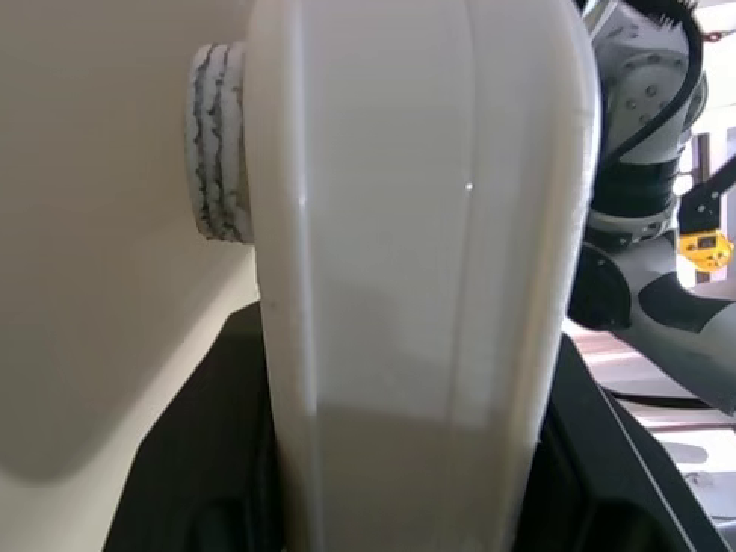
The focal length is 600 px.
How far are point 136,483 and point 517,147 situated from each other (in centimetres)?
4.9

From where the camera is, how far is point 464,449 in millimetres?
61

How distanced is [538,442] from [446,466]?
0.035ft

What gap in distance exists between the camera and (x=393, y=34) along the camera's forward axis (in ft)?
0.184

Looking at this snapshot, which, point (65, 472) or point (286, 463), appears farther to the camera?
point (65, 472)

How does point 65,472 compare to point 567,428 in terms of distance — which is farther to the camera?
point 65,472

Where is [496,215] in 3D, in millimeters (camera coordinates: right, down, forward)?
(12, -6, 58)

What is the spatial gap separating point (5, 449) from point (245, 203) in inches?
2.25

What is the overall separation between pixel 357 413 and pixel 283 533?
0.80 inches

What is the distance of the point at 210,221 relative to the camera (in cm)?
6.6

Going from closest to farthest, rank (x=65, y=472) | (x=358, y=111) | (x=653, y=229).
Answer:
(x=358, y=111)
(x=65, y=472)
(x=653, y=229)

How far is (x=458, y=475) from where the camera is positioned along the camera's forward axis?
62 millimetres

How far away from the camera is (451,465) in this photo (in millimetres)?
62

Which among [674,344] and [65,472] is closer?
[65,472]

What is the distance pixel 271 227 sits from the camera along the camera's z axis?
0.188ft

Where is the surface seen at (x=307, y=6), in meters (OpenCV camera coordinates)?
(-0.006, -0.026, 0.056)

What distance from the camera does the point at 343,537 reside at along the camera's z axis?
2.57 inches

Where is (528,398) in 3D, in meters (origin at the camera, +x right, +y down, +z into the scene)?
(0.016, 0.012, 0.060)

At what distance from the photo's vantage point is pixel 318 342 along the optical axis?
5.8cm

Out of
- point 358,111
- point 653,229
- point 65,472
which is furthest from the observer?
point 653,229

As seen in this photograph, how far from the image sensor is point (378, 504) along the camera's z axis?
0.063m

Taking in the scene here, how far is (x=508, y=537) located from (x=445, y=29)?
2.13 inches

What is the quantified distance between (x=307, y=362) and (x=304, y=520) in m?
0.020
